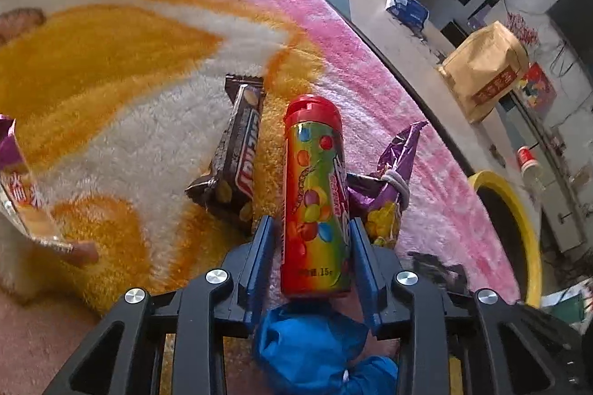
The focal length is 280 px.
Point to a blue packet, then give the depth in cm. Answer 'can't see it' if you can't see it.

406,7, 80.1 centimeters

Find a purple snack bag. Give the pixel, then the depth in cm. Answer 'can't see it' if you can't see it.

390,186, 12.6 centimeters

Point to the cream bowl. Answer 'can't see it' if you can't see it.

can't see it

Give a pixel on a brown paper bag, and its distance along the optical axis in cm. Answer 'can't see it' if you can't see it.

487,69, 57.2 centimeters

